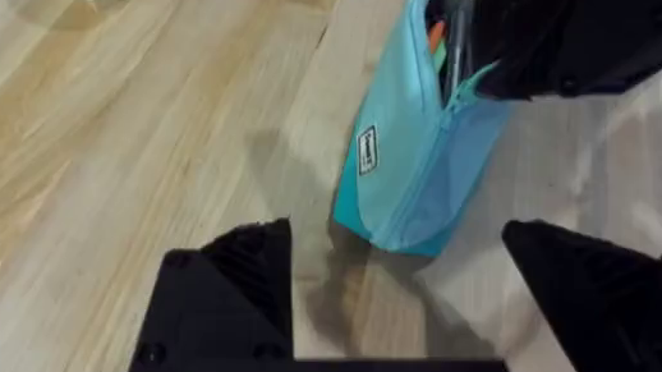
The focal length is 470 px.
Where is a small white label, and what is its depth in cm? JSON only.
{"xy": [367, 139], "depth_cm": 31.4}
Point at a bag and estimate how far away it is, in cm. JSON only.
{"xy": [423, 139], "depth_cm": 24.7}
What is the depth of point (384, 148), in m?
0.289
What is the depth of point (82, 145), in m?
0.352
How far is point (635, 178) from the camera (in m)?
0.357
